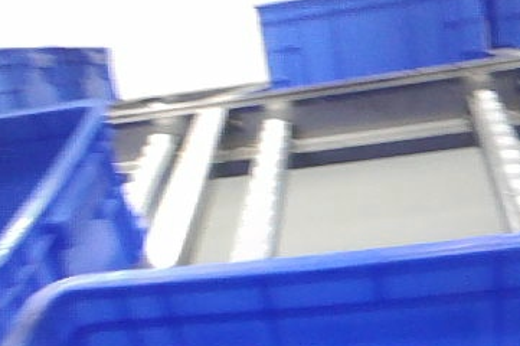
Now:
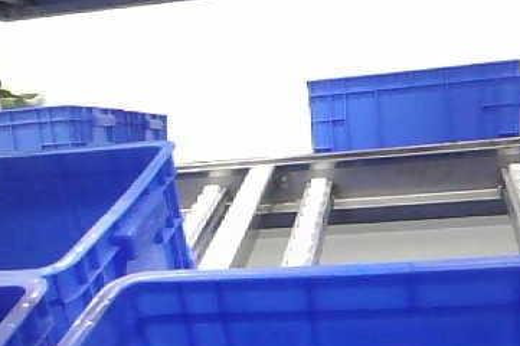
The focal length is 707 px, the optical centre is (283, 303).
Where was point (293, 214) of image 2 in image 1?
[249, 161]
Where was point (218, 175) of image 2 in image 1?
[165, 122]
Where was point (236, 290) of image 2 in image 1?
[183, 292]
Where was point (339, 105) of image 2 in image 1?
[292, 30]
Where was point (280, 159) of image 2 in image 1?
[230, 100]
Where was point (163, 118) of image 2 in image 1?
[105, 52]
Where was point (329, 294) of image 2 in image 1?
[289, 291]
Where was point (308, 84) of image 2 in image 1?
[258, 9]
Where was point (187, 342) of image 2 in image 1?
out of view
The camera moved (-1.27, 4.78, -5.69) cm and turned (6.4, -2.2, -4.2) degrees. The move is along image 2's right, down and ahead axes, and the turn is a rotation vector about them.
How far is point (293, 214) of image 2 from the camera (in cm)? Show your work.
Match in image 1: (249, 161)
Lens distortion: small
Corrected for the turn = (249, 161) rotated by (-6.4, 2.2, 4.2) degrees = (284, 241)
Disparity in y = 241 - 214 = 27 px
Pixels from centre = 241 - 303 = -62 px
Depth = (focal length × move down - pixels from centre × move ahead) / disparity = (707 × 4.78 - (-62) × (-5.69)) / 27 = (3379.46 - 352.78) / 27 = 3026.68 / 27 = 112.1 cm
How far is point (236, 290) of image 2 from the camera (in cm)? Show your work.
Match in image 1: (183, 292)
Lens distortion: small
Corrected for the turn = (183, 292) rotated by (-6.4, 2.2, 4.2) degrees = (208, 365)
Disparity in y = 365 - 290 = 75 px
Pixels from centre = 365 - 303 = 62 px
Depth = (focal length × move down - pixels from centre × move ahead) / disparity = (707 × 4.78 - 62 × (-5.69)) / 75 = (3379.46 - (-352.78)) / 75 = 3732.24 / 75 = 49.8 cm
